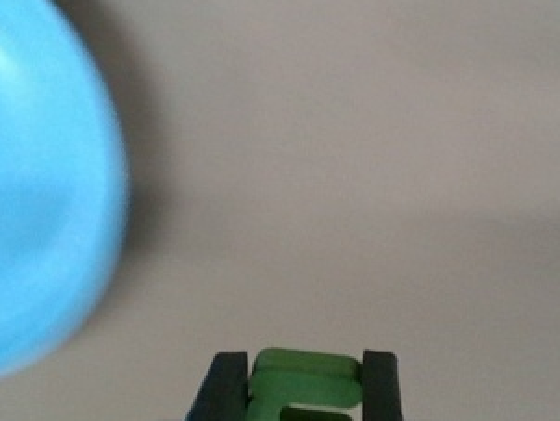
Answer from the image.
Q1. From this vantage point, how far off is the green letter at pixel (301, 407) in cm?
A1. Approximately 16.2 cm

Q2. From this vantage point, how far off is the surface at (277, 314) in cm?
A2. Approximately 32.0 cm

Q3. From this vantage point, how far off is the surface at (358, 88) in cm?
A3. Approximately 28.1 cm

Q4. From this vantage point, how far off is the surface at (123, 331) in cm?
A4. Approximately 33.3 cm

